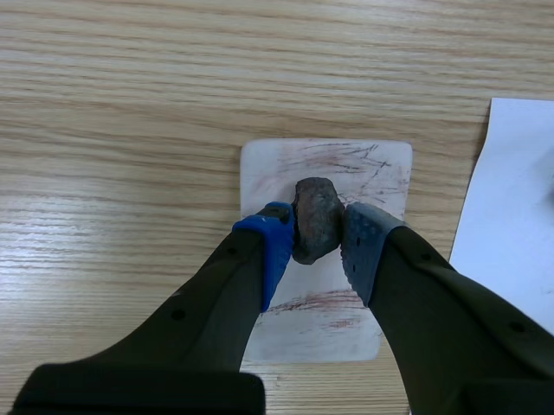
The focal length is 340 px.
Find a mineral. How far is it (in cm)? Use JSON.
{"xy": [317, 219], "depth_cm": 13.3}
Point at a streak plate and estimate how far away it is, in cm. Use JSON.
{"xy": [268, 172], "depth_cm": 12.1}
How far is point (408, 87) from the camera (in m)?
0.119
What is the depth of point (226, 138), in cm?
12.1
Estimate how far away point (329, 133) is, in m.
0.123
